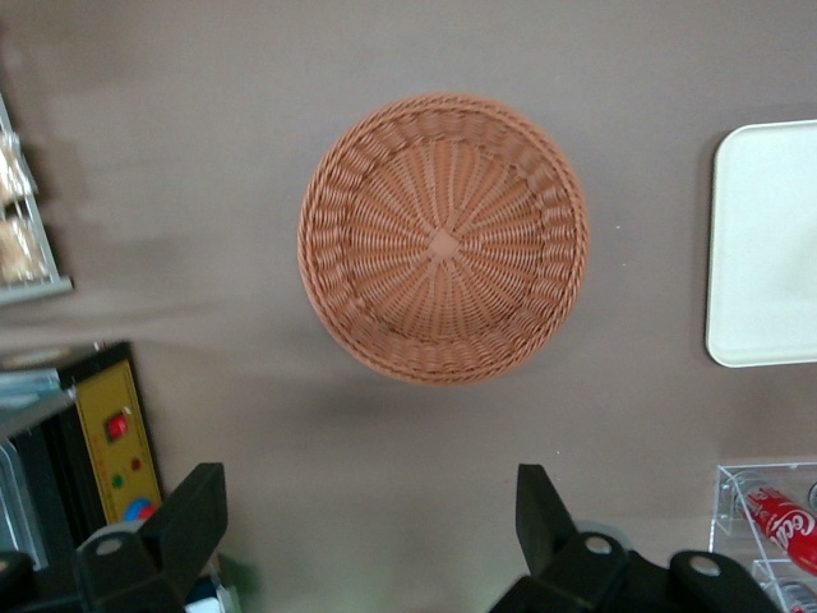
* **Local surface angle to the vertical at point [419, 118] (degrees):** 29
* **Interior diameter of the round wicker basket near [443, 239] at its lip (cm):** 27
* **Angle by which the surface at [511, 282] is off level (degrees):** 2
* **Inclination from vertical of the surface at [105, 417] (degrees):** 0
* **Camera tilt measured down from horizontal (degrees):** 79
